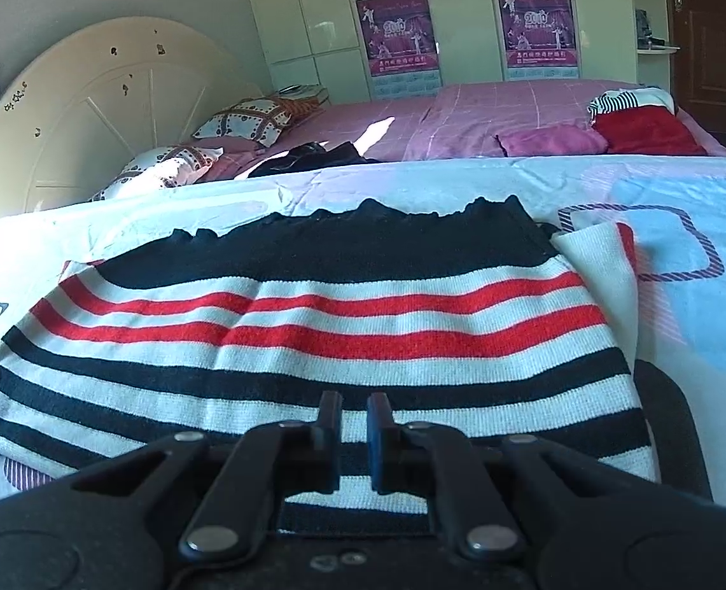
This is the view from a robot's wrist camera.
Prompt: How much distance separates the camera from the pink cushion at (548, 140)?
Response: 42.3 inches.

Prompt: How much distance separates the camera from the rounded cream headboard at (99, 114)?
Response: 57.4 inches.

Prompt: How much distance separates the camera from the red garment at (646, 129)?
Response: 41.6 inches.

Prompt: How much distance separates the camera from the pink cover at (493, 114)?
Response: 56.5 inches.

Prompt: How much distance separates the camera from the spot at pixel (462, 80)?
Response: 95.6 inches.

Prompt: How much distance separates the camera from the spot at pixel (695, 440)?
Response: 7.0 inches.

